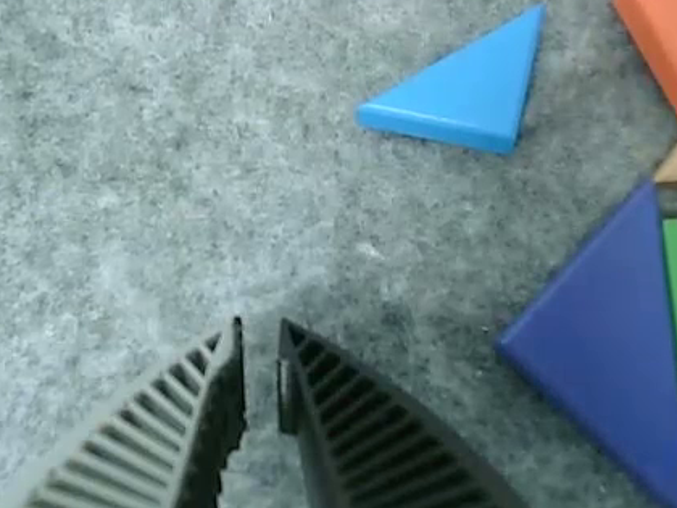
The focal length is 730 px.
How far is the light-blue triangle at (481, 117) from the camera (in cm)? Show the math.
Physical span ≈ 2.5 cm
Endpoints: (446, 56), (502, 152)
Apparent span = √((502 - 446)² + (152 - 56)²) = 111 px
Distance = focal length · physical span / apparent span = 730 · 2.5 / 111 = 16.4 cm
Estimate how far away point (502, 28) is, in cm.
16.6
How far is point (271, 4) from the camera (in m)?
0.17
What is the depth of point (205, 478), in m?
0.10
